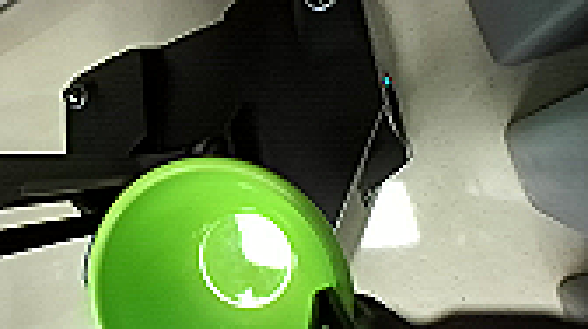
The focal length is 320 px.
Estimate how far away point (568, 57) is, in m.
0.603
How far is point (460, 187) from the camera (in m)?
0.671
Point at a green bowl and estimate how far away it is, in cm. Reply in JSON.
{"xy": [215, 253], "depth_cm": 18.4}
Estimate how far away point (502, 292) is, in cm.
65.5
